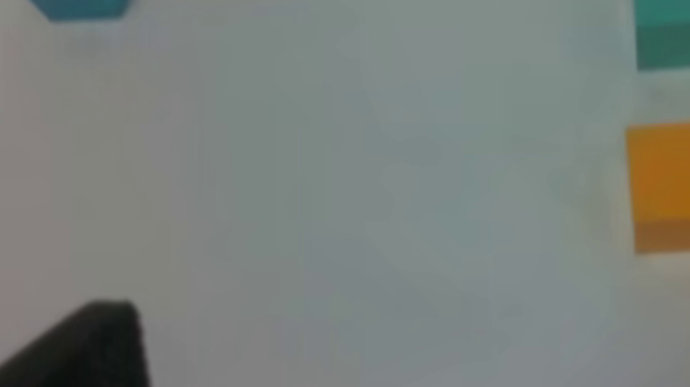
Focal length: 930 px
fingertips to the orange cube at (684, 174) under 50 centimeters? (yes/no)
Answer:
yes
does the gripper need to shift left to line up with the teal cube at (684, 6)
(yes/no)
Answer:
no
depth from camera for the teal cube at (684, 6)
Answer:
roughly 37.5 centimeters
